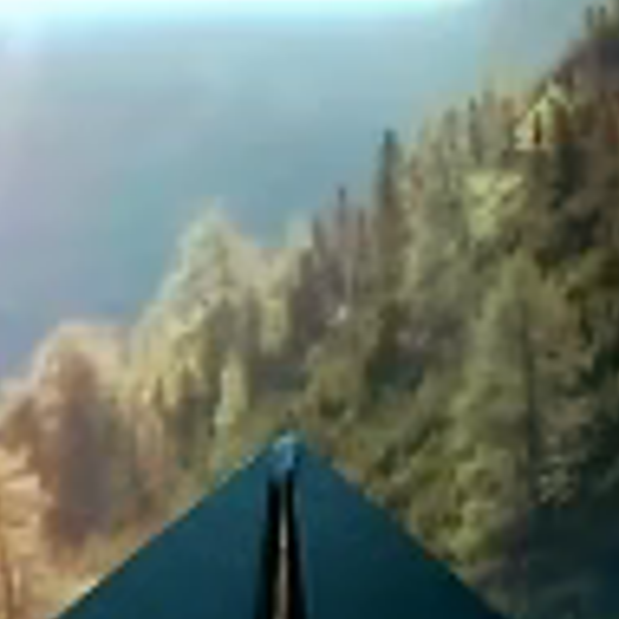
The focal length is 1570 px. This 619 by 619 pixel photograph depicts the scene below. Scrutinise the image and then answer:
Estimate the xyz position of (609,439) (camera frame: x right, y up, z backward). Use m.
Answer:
(0.095, -0.041, -0.499)

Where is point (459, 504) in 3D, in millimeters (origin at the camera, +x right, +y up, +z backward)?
(46, -60, -480)

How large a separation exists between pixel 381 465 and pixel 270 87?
4.60 inches

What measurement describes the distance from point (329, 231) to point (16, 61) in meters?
0.103

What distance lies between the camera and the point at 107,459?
437 millimetres

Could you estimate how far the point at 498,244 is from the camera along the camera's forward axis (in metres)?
0.479

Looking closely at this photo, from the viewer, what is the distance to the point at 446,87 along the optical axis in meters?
0.469

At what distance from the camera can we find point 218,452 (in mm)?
448

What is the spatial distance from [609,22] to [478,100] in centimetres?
5.2

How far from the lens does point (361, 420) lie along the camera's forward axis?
1.528ft

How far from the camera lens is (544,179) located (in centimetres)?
48.3

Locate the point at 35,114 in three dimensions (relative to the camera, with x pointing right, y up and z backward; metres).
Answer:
(-0.074, 0.053, -0.421)

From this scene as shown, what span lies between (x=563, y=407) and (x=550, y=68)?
0.345 feet

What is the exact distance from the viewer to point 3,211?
420 mm

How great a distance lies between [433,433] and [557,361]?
47 mm

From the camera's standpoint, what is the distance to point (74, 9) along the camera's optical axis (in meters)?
0.423

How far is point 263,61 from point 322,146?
0.099ft

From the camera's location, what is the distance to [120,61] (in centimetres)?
43.0
